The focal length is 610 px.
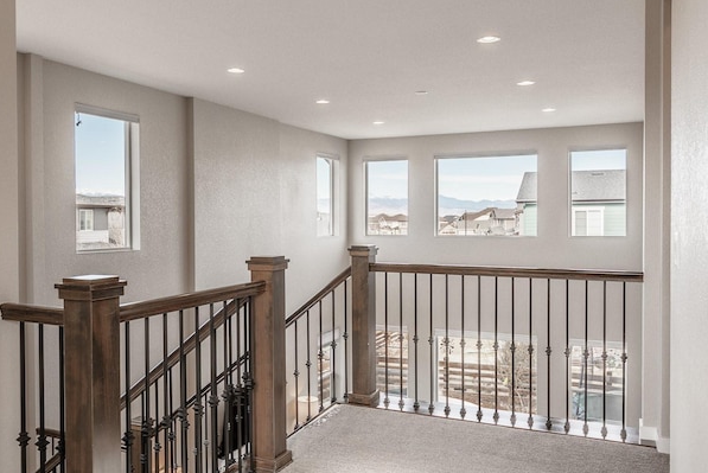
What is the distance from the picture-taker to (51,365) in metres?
4.93

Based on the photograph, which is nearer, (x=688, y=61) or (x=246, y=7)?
(x=688, y=61)

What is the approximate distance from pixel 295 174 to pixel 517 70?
3.86 metres

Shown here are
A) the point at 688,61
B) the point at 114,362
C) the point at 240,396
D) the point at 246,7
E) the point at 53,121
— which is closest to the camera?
the point at 688,61

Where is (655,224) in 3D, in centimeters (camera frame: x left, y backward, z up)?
(-163, -334, 6)

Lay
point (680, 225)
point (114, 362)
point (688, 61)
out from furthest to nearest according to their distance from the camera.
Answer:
point (114, 362) > point (680, 225) > point (688, 61)

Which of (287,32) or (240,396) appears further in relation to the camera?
(287,32)

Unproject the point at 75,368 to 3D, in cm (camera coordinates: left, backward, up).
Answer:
(90, -197, -42)

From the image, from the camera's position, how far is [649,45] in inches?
136

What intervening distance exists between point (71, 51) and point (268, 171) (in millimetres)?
3208

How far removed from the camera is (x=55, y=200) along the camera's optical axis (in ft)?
15.9

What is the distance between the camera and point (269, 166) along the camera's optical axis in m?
7.57

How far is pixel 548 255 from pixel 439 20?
17.7 ft

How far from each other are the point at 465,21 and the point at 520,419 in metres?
2.62

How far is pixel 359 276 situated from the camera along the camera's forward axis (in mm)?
4217

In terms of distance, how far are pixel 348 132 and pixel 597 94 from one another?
3680 mm

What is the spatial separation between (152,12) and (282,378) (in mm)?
2337

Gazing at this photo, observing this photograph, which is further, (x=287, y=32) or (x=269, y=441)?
(x=287, y=32)

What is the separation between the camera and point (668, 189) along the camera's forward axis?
3.10 metres

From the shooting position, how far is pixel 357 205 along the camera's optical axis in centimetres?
978

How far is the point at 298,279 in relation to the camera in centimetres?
827

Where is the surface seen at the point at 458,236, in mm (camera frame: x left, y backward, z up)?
(-1549, -9147, -1)

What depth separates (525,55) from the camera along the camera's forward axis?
15.4 ft
